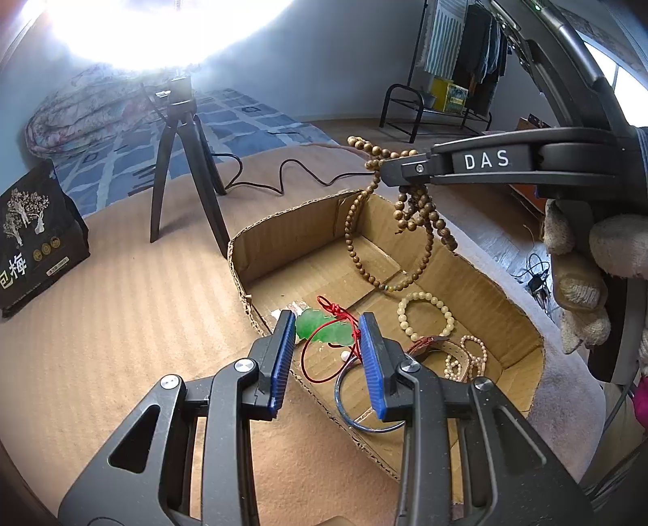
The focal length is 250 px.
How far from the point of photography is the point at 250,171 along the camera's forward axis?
0.393 m

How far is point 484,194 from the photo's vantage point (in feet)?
3.914

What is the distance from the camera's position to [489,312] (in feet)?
0.652

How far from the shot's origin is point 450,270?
22.3cm

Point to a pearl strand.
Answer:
(480, 361)

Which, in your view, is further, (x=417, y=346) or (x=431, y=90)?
(x=431, y=90)

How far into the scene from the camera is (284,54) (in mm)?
1160

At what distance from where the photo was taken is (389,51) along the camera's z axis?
4.735 ft

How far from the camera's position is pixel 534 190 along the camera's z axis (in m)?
1.014

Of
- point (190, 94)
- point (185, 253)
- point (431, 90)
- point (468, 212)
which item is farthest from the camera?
point (431, 90)

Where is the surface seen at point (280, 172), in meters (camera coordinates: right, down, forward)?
(-0.071, -0.132, 0.377)

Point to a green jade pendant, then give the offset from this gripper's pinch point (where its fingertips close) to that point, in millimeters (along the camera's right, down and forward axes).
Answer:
[324,330], offset (0, 2, -11)

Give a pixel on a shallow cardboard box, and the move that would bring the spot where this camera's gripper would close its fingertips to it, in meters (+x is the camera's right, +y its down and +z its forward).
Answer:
(284, 239), offset (-0.039, -0.050, 0.106)

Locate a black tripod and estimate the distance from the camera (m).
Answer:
[203,179], 0.225 m

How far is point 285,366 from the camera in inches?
3.42

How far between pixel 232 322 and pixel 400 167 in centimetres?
18.9

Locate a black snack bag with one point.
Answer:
(37,235)

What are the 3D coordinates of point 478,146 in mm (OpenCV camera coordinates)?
(55, -39, 71)

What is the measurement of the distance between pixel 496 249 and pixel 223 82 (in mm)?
1646

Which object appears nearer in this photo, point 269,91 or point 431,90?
point 269,91

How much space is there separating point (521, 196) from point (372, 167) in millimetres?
1530

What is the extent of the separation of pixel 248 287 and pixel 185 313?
0.227ft

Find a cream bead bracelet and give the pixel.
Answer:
(425, 318)
